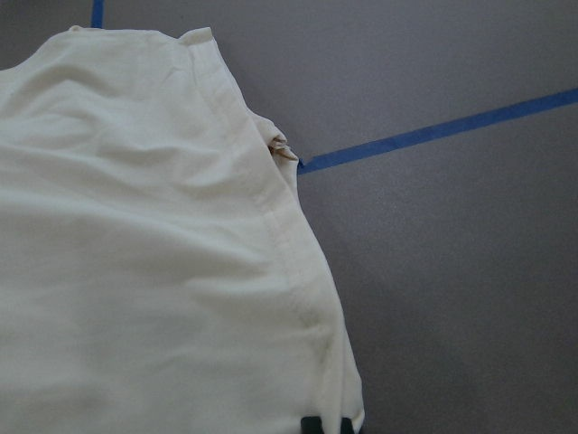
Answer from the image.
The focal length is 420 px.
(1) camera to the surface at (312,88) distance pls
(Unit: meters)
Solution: 0.276m.
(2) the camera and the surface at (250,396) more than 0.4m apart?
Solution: No.
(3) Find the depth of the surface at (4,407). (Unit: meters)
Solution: 0.178m.
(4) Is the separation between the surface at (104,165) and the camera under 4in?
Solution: No.
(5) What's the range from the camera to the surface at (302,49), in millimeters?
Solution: 300mm.
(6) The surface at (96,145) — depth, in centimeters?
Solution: 25.2cm.
